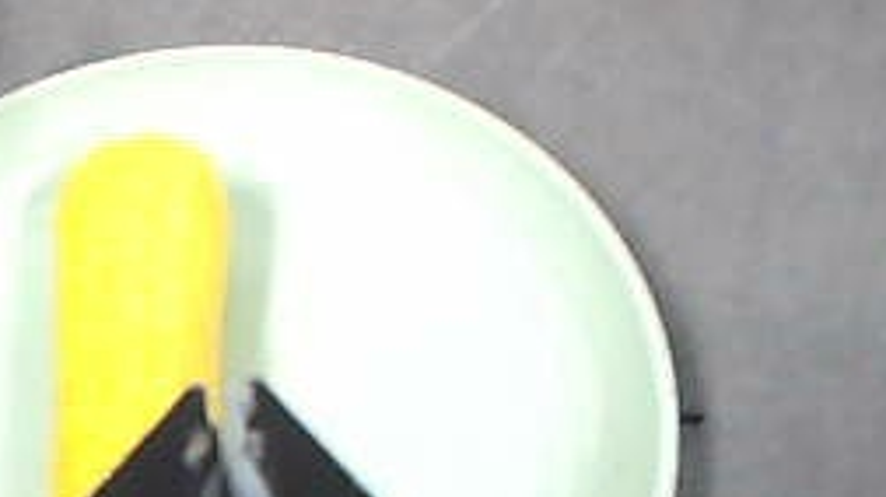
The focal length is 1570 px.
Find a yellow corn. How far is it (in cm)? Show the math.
Pixel: (141, 197)
Edge pixels: (58, 331), (219, 335)
Span in the image = sqrt((219 - 58)^2 + (335 - 331)^2) = 161 px
Real span ≈ 3.4 cm
Distance = focal length * real span / span in the image = 1570 * 3.4 / 161 = 33.2 cm
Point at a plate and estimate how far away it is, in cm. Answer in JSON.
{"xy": [435, 299], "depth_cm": 36.5}
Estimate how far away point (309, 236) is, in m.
0.381
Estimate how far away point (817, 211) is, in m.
0.377
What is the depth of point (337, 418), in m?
0.349
